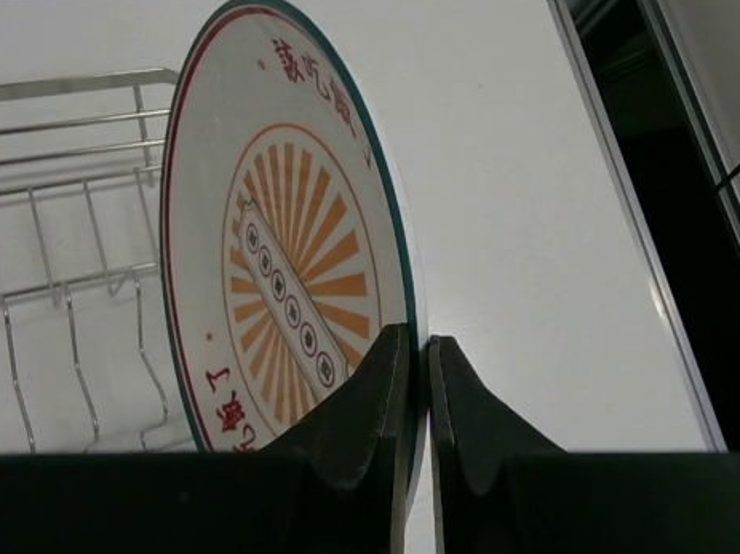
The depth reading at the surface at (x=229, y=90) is 203 millimeters.
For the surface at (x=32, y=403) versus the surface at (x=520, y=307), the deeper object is the surface at (x=520, y=307).
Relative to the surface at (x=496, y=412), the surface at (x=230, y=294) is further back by 138 millimeters.
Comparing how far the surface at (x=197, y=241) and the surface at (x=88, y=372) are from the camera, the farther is the surface at (x=88, y=372).
